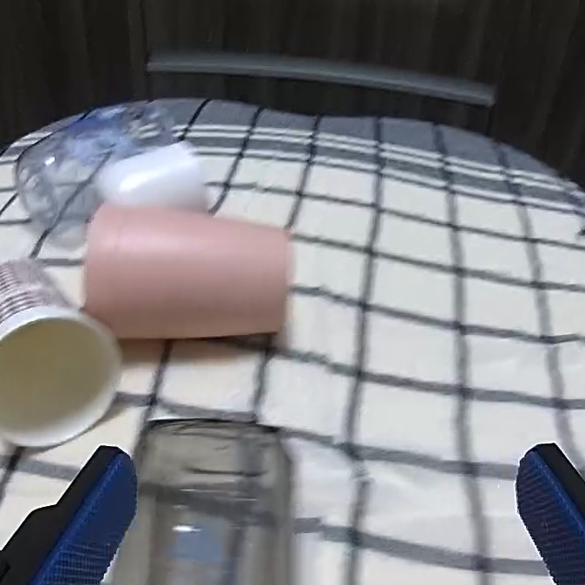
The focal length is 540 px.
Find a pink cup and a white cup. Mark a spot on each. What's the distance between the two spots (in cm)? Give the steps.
Pink cup: at (161, 272), depth ≈ 25.4 cm
White cup: at (46, 362), depth ≈ 21.7 cm
Offset in the image plane ≈ 6.2 cm
Depth offset = 25.4 - 21.7 = 3.7 cm
Total distance = √(offset in the image plane² + depth offset²) = √(6.2² + 3.7²) = 7.2 cm
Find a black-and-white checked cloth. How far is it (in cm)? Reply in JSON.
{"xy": [470, 303], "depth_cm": 33.9}
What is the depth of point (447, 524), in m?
0.23
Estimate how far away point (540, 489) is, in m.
0.10
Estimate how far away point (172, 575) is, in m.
0.20
